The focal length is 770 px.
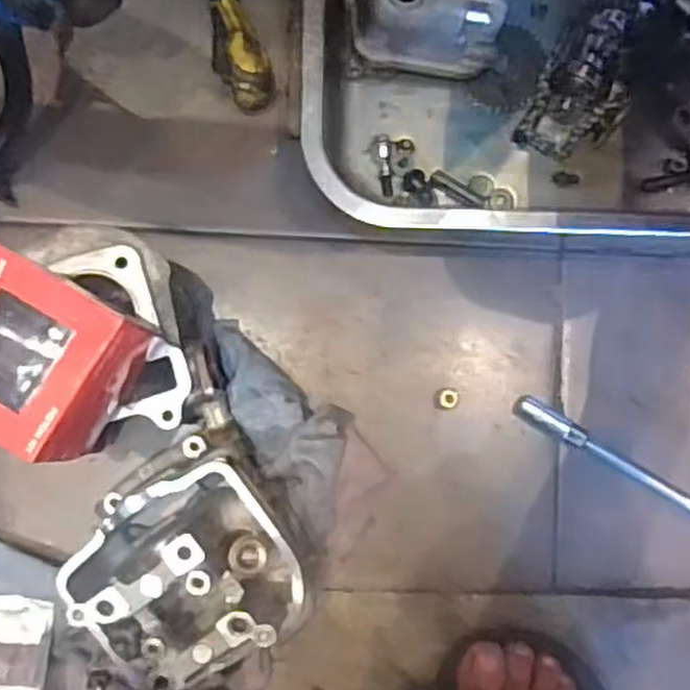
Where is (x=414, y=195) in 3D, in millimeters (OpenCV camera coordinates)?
(48, -102, 524)

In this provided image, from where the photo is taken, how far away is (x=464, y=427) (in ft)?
1.711

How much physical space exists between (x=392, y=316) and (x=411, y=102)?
14.8cm

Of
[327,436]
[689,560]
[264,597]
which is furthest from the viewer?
[689,560]

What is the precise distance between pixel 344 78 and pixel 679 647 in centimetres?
44.5

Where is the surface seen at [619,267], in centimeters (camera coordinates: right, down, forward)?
(19.3, -5.4, 53.2)

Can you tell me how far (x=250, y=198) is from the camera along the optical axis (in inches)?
20.98

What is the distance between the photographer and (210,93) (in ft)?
1.702

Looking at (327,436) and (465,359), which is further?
(465,359)

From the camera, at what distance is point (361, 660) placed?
0.511 metres

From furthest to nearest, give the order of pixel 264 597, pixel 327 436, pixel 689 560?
pixel 689 560 → pixel 327 436 → pixel 264 597

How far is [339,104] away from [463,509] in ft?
0.942

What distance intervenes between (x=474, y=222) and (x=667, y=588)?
281 mm

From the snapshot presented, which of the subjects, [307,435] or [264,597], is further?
[307,435]

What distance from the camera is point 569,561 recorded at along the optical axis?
51.6cm

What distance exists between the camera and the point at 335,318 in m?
0.524

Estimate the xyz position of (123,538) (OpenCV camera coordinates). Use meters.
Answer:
(-0.141, 0.124, 0.503)

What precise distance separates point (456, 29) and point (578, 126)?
0.367ft

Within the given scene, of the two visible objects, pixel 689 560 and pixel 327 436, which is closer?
pixel 327 436

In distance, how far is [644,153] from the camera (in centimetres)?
53.7

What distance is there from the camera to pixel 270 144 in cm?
53.2

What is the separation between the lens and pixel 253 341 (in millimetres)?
524

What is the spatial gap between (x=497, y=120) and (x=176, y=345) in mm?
270
